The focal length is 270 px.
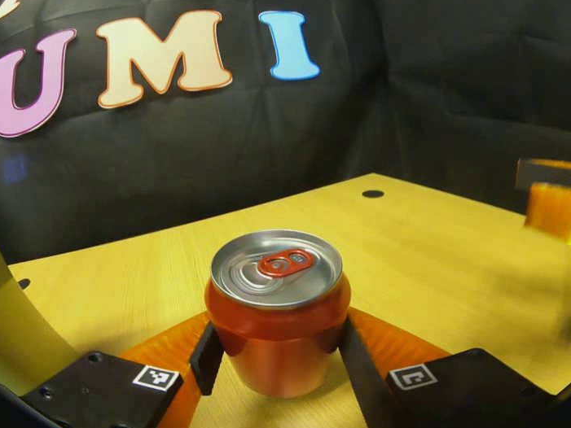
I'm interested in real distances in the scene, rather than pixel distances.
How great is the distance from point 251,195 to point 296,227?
247mm

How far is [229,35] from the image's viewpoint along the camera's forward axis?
506 millimetres

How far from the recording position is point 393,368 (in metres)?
0.072

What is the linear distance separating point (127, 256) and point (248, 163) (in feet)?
1.284

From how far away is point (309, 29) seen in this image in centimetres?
58.6

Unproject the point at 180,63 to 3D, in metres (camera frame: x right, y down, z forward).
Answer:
(-0.256, -0.407, 0.484)

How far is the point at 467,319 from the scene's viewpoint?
0.199 meters

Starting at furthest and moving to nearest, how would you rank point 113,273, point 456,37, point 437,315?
point 456,37 > point 113,273 > point 437,315

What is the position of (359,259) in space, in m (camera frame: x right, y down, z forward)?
(0.105, 0.075, 0.350)

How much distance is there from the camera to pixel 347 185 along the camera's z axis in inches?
27.59

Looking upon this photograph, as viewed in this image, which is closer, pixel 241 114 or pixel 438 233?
pixel 438 233

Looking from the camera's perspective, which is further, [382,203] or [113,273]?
[382,203]

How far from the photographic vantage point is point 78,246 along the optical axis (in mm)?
496

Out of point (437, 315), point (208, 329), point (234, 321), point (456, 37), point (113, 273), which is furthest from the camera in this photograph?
point (456, 37)

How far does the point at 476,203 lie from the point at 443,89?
0.437 meters

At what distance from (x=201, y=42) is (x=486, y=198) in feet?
3.335

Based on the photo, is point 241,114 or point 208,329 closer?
point 208,329

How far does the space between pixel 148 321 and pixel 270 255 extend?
0.253 metres

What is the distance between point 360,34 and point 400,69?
18.8 centimetres

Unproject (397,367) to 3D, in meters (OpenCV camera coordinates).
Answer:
(0.041, 0.065, 0.072)

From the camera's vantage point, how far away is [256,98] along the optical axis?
0.600 metres

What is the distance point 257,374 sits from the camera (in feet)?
0.327

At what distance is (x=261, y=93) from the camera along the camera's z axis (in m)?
0.599
